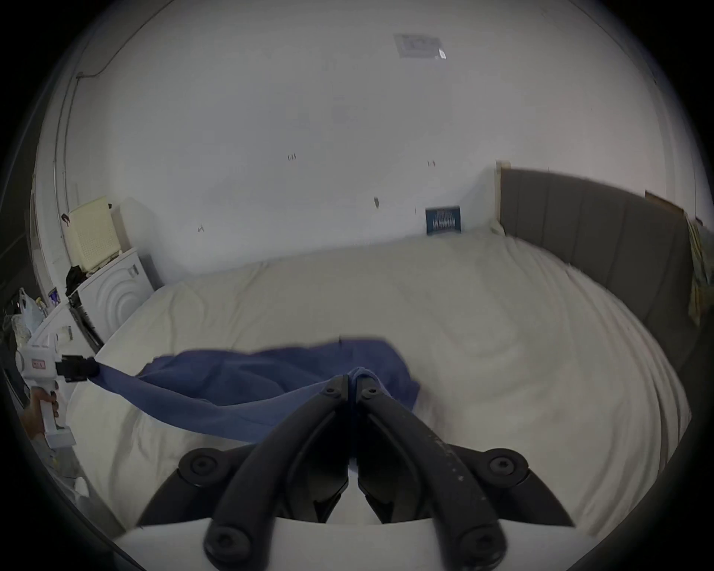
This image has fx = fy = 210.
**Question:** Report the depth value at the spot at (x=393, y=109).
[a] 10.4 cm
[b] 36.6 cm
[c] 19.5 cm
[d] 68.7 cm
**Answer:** d

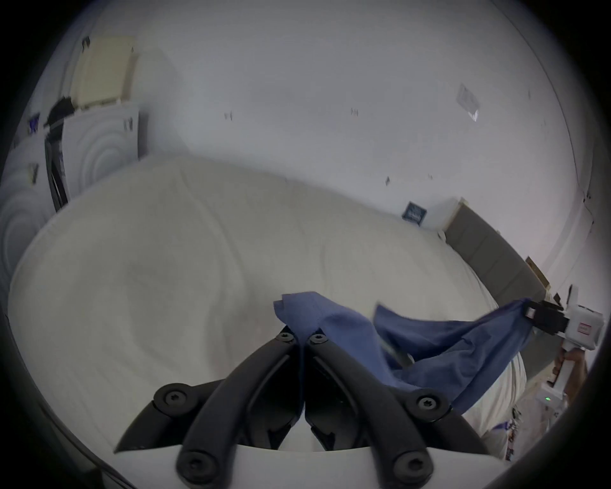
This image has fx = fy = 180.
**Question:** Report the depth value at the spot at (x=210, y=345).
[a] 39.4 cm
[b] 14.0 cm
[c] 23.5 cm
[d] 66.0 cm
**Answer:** c

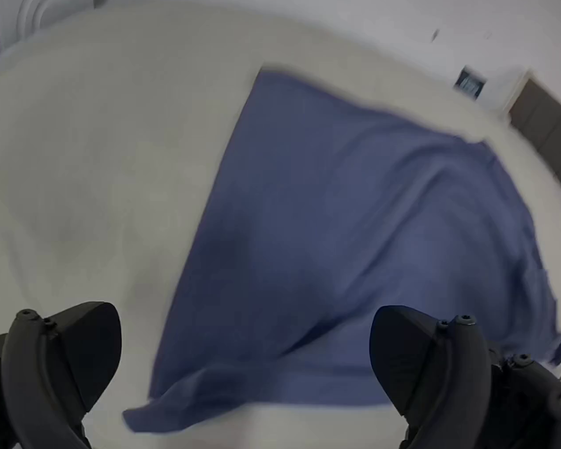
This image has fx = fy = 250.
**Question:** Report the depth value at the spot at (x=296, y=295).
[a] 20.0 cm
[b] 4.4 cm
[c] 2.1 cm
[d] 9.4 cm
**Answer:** a

